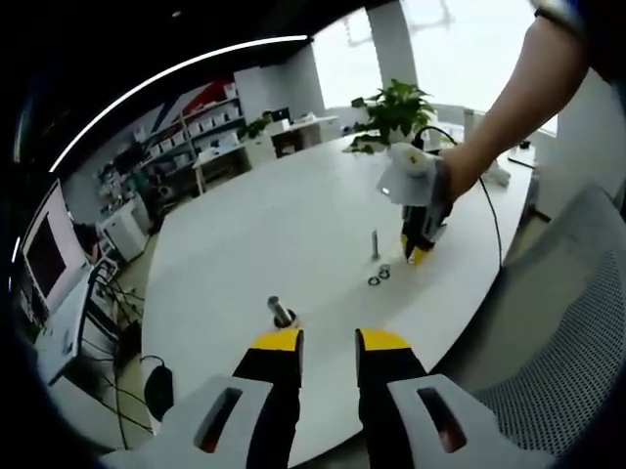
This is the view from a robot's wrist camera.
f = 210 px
Point x=326, y=95 or point x=315, y=178: which one is farther away from the camera?
A. point x=326, y=95
B. point x=315, y=178
-> A
How far from point x=368, y=289 is point x=470, y=228?
A. 23.0 in
B. 11.1 in
-> B
is the camera less than 30 in away from point x=470, y=228
A. Yes
B. No
-> A
How far apart, point to point, are point x=315, y=178 and point x=326, y=95?
A. 49.1 in
B. 28.5 in
C. 146.1 in
D. 84.7 in
-> C
Please compare point x=328, y=79 and point x=193, y=343 and say which is nearer to the camera.
A. point x=328, y=79
B. point x=193, y=343
-> B
Identify the one closer to the camera: point x=448, y=108 or point x=368, y=289.
A. point x=448, y=108
B. point x=368, y=289
-> B
Point x=193, y=343 to point x=448, y=108, how far?
A. 195.2 in
B. 60.6 in
C. 350.3 in
D. 108.7 in
-> D
